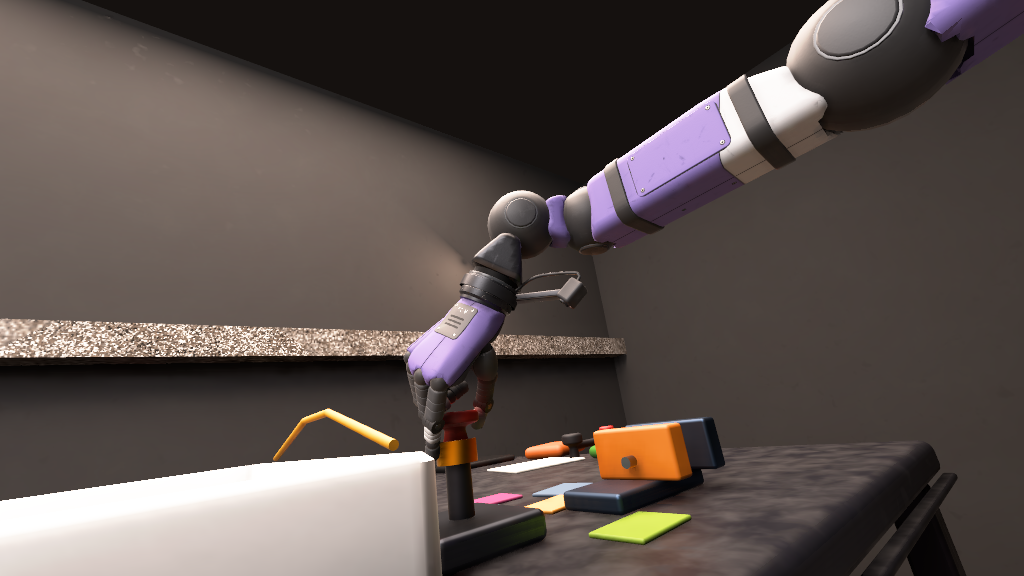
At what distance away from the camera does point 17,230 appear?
47.59 inches

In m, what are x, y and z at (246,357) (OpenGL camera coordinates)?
(-0.883, -0.231, -1.380)

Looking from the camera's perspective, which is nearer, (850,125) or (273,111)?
(850,125)

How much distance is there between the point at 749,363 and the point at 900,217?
2.798 ft

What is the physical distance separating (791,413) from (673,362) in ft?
1.998

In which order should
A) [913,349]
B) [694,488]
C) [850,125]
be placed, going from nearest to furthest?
[850,125] → [694,488] → [913,349]

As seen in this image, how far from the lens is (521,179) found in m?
2.707

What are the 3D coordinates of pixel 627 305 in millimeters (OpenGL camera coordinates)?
(737, -112, -2647)

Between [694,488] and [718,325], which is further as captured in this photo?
[718,325]

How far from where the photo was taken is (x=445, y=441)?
1.390 ft

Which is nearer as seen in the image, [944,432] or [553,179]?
[944,432]

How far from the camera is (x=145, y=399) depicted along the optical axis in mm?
1260

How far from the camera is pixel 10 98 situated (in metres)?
1.293

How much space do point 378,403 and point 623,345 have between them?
1.563 meters

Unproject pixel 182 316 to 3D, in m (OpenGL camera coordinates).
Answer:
(-1.097, -0.095, -1.381)

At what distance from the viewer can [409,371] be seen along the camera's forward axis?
1.333 ft

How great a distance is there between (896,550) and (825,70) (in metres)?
0.435

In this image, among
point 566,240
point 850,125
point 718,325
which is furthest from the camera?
point 718,325

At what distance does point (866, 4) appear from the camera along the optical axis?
0.859ft

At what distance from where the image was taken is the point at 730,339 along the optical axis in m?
2.132

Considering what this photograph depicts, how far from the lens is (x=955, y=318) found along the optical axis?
4.981 ft

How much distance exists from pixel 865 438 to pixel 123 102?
10.158 ft

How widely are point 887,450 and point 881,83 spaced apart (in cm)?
59.9
